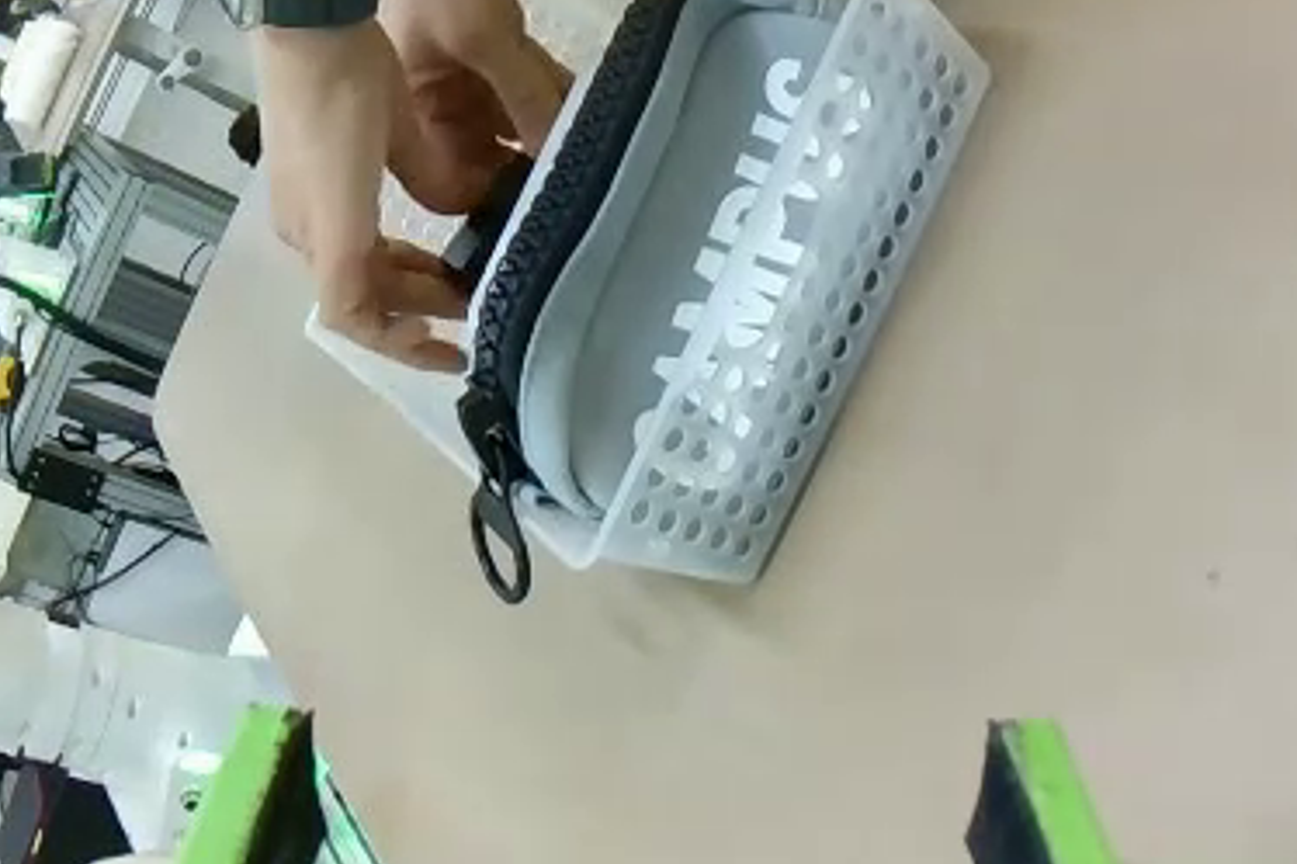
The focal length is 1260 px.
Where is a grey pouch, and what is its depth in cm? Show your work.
Position in the image: (594, 268)
Opposite edges: (513, 222), (680, 300)
Size in the image = √((680 - 513)² + (300 - 222)²) = 184 px
Actual size ≈ 5.9 cm
Depth = focal length · actual size / size in the image = 1260 · 5.9 / 184 = 40.4 cm
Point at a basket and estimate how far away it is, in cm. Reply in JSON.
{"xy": [827, 206], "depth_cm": 37.5}
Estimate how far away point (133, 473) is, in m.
2.348
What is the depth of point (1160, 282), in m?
0.323
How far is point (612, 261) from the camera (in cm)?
39.7
